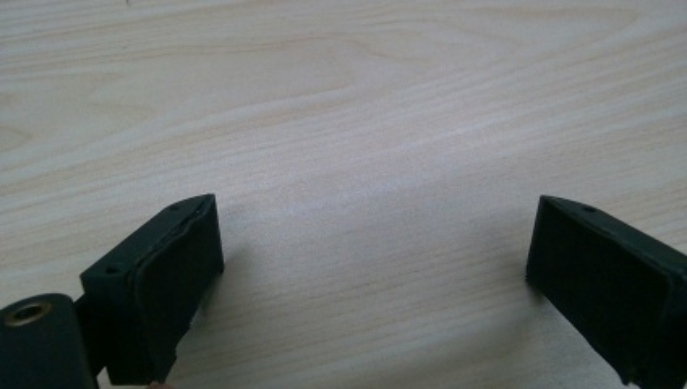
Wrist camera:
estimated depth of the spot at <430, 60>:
5.4 inches.
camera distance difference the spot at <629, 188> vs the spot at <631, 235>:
1.8 inches.
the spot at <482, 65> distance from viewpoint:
5.4 inches.
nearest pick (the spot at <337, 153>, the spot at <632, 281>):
The spot at <632, 281>.
